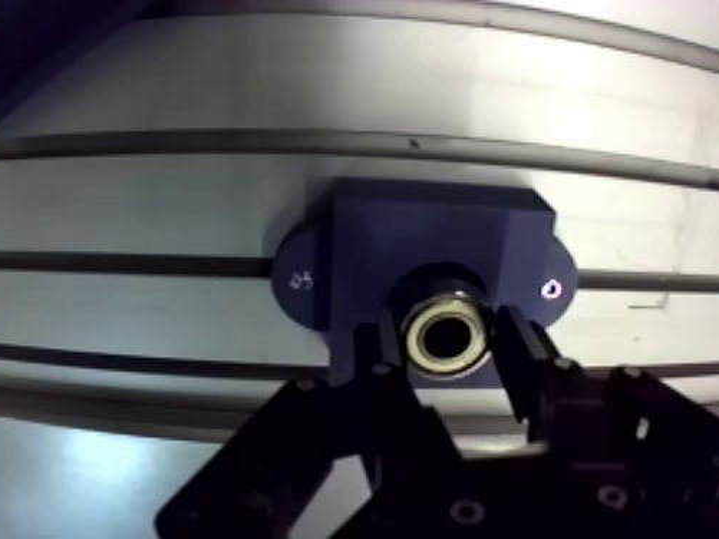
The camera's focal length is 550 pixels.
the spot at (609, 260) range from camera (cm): 21
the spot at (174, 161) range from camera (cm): 19
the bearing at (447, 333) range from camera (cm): 18
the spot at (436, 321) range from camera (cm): 18
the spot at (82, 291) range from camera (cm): 21
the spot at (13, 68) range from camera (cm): 16
